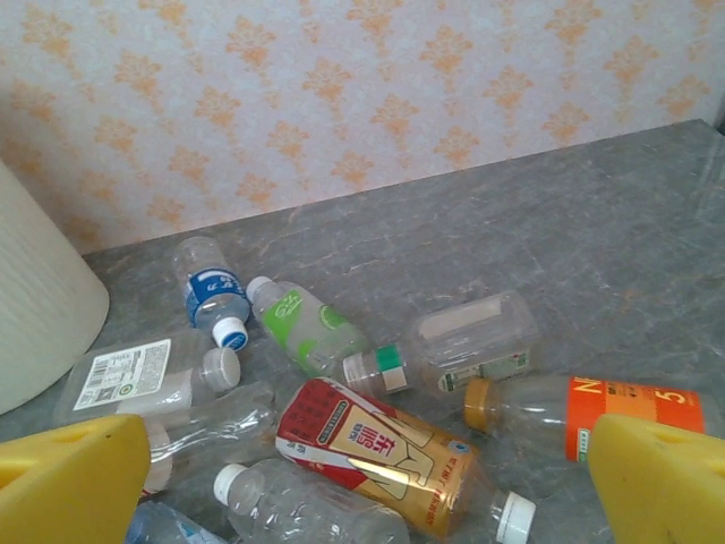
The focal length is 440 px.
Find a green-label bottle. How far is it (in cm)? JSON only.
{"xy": [304, 323], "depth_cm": 40.1}
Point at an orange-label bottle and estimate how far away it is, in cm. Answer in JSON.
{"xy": [589, 409], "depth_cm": 29.1}
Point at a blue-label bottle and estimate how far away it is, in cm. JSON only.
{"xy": [212, 297], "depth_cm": 45.3}
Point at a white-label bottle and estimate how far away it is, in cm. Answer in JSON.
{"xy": [136, 374], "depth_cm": 42.0}
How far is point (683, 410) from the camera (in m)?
0.27
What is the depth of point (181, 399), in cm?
39.1
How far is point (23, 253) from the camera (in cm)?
45.3
